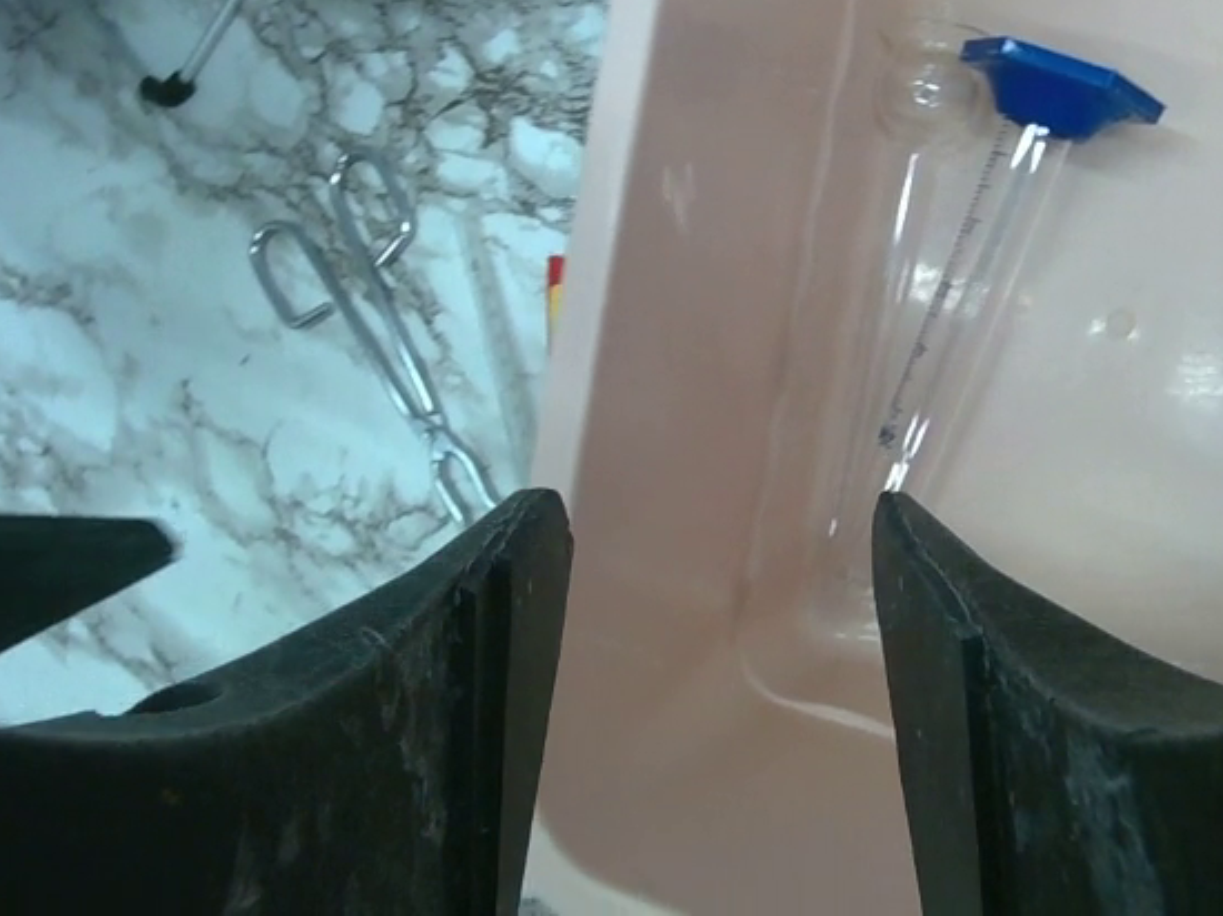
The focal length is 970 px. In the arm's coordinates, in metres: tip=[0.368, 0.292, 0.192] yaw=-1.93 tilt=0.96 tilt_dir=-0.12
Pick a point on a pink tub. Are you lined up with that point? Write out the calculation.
Pink tub: pixel (670, 294)
Where the gripper would land if it went straight down: (911, 471)
Error right in the image ≈ -0.031 m
Error up in the image ≈ 0.042 m
Image right, in the arm's axes = (cos(yaw), sin(yaw)) = (cos(-1.93), sin(-1.93)) = (-0.352, -0.936)
Image up, in the arm's axes = (-sin(yaw), cos(yaw)) = (0.936, -0.352)
Move = error right × image right + error up × image up = -0.031 × (-0.352, -0.936) + 0.042 × (0.936, -0.352) = (0.050, 0.014) m
Target = tip + move = (0.368, 0.292) + (0.050, 0.014) = (0.418, 0.306) m
Distance to move = √(0.050² + 0.014²) = 0.052 m
Lined up (within 0.02 m)? 0.052 ≥ 0.02, so no
